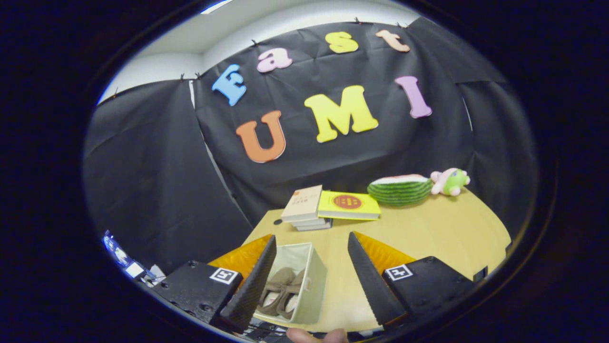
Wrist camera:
The wooden table located at 428,234 lies at roughly 395 millimeters from the camera.
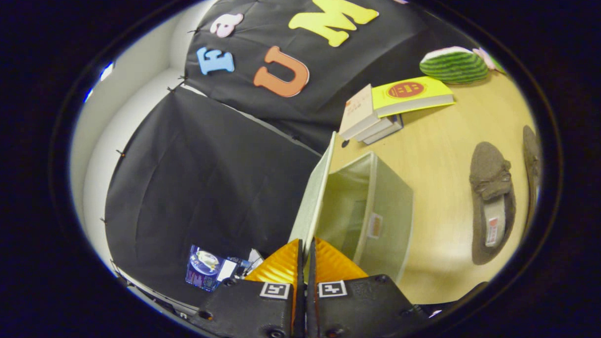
The wooden worktop located at 438,160 lies at roughly 281 millimeters from the camera.
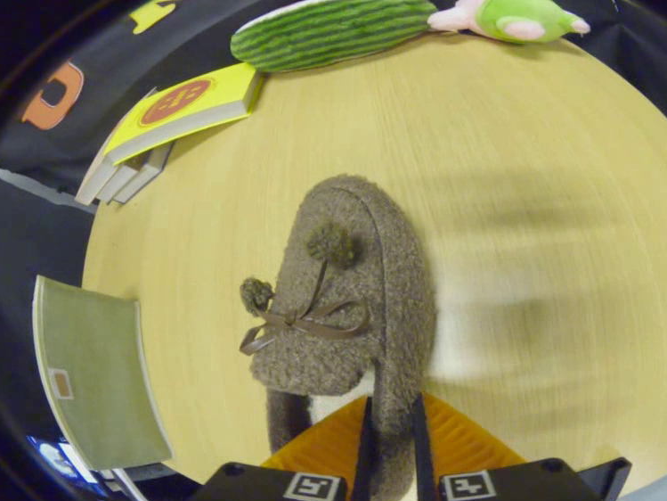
The round wooden table located at 542,179 lies at roughly 181 millimeters from the camera.
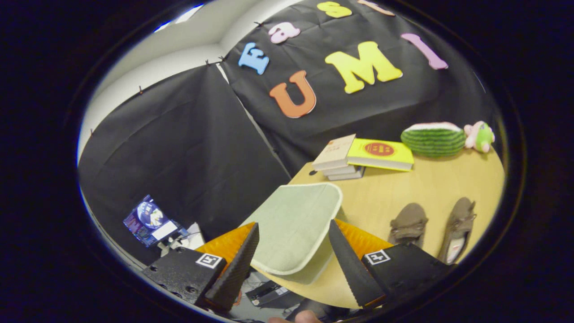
The tabletop located at 404,189 lies at roughly 367 millimeters from the camera.
